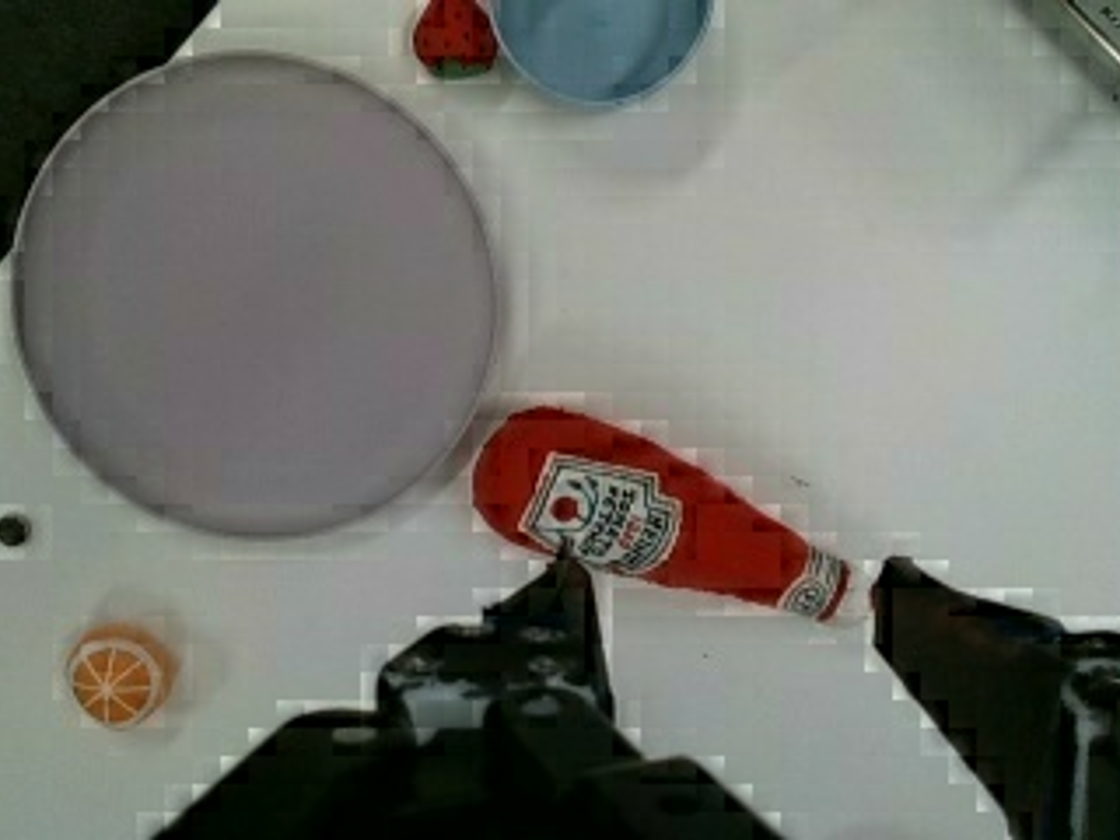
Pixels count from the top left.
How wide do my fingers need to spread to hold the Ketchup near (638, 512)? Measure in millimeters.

64 millimeters

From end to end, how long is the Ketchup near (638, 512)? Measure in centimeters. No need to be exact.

20 centimeters

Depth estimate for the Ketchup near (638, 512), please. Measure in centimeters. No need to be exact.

53 centimeters

